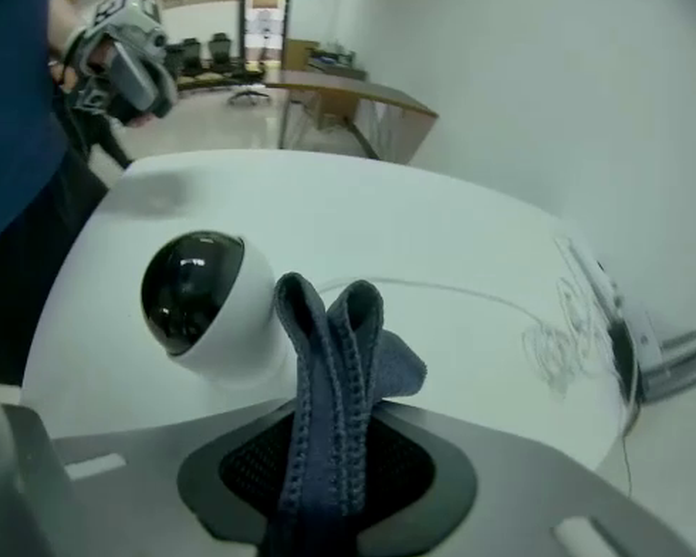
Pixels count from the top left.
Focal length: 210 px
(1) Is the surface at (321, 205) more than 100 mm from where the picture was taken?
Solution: Yep.
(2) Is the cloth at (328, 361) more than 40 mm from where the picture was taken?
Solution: Yep.
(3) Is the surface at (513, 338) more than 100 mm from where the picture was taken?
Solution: Yep.
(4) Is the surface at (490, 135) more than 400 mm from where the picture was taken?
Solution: Yep.
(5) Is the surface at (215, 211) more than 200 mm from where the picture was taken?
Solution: Yep.
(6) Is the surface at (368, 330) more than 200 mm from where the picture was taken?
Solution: Nope.
